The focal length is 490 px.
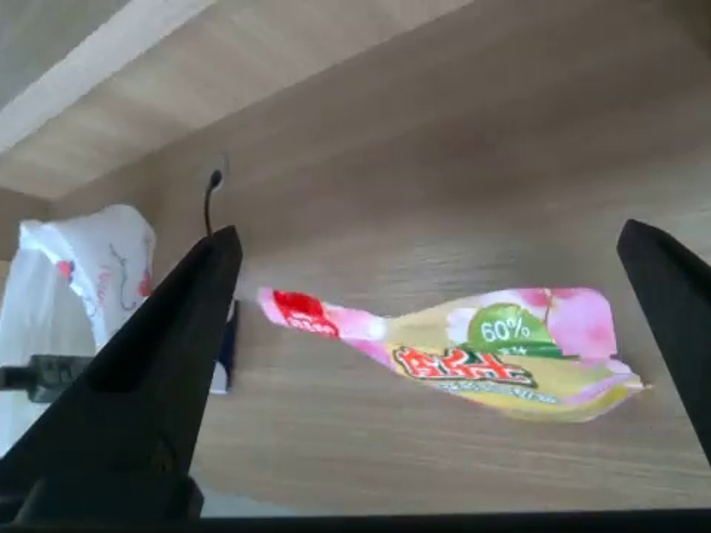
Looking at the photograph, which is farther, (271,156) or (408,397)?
(271,156)

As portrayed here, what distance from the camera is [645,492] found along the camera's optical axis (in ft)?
0.906

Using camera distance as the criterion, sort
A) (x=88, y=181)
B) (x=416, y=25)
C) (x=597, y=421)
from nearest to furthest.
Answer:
(x=597, y=421), (x=416, y=25), (x=88, y=181)

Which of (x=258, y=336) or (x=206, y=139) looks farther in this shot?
(x=206, y=139)

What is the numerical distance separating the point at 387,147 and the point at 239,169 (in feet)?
0.791

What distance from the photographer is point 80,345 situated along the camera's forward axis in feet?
2.516

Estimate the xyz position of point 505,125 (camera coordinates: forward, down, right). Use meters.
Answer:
(0.396, -0.119, 0.126)

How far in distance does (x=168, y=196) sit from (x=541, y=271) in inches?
22.85

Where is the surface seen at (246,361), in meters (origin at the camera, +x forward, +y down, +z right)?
(0.533, 0.104, -0.117)

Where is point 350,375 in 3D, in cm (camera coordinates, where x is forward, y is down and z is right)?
(43.9, 9.8, -0.4)

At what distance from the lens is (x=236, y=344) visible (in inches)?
21.83

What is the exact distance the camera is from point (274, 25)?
48.8 cm

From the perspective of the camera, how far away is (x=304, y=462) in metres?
0.447

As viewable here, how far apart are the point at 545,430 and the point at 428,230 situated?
188mm

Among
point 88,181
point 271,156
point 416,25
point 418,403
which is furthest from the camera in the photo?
point 88,181

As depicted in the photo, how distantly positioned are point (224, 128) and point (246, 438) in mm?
416

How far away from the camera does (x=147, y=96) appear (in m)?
0.621

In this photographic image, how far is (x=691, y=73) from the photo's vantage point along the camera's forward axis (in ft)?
1.018

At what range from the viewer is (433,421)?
374 mm

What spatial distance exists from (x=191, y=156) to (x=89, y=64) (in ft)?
1.459

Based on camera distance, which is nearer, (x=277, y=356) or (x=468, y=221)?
(x=468, y=221)

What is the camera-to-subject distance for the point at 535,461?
0.319 m

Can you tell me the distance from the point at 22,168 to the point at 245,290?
55.8cm
